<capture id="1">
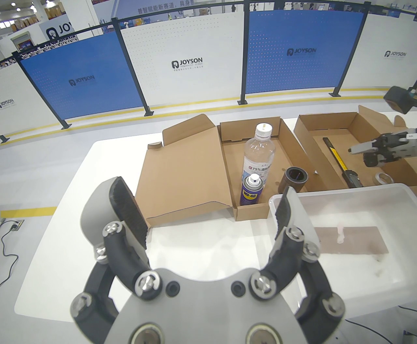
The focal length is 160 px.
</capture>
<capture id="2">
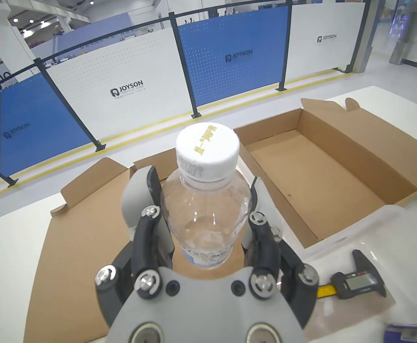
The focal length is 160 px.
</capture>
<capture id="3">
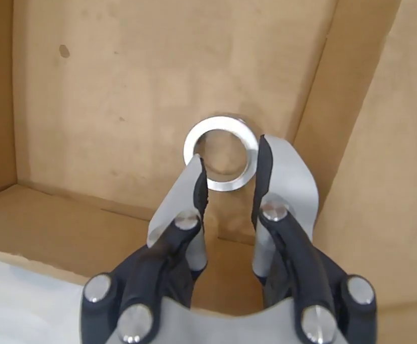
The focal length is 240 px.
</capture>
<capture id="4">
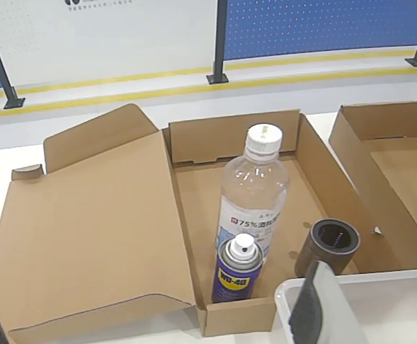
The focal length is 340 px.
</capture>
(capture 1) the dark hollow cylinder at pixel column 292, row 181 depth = 13.8 in
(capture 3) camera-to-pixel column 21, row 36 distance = 6.2 in
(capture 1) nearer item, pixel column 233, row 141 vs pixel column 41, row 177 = pixel column 233, row 141
